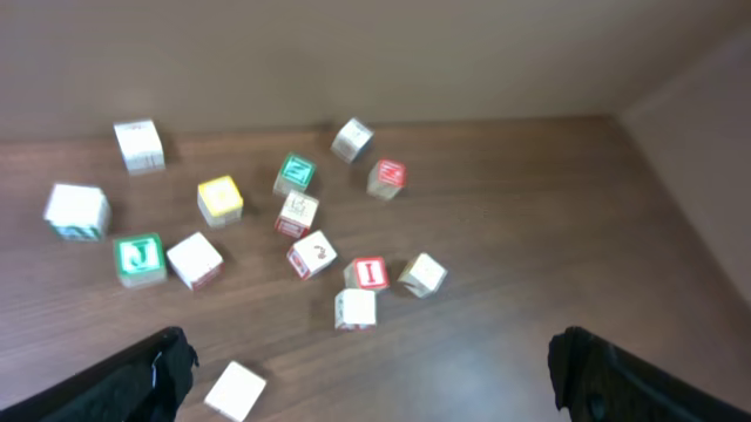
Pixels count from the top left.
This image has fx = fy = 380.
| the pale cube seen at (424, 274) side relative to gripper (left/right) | right |
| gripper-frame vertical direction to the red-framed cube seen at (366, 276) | down |
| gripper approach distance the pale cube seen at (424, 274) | 255mm |
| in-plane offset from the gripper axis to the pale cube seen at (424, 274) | 50mm right and 160mm down |
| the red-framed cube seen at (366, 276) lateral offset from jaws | 9mm left |
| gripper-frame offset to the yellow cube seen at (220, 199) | 141mm left, 69mm down and 242mm forward |
